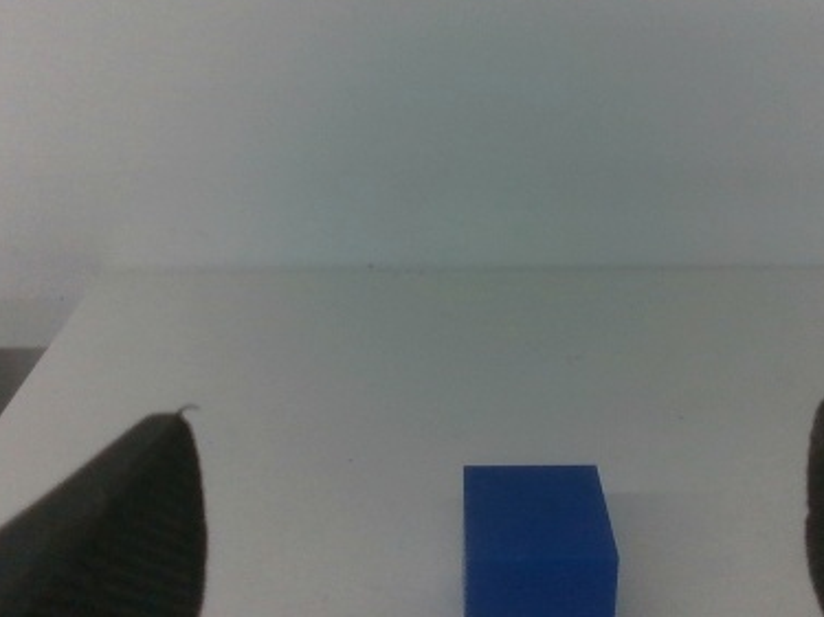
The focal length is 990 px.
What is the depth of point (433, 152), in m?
0.620
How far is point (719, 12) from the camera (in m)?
0.588
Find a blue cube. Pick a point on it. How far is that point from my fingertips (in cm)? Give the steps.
Where the fingertips would meet: at (514, 465), depth ≈ 11.9 cm
Blue cube: at (539, 536), depth ≈ 33.4 cm
Ahead = object depth - fingertip depth = 33.4 - 11.9 = 21.5 cm
Right of the fingertips ≈ 1.5 cm
Down from the fingertips ≈ 7.5 cm
Straight-line distance = sqrt(ahead^2 + right^2 + down^2) = sqrt(21.5^2 + 1.5^2 + 7.5^2) = 22.8 cm
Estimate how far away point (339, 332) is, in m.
0.572
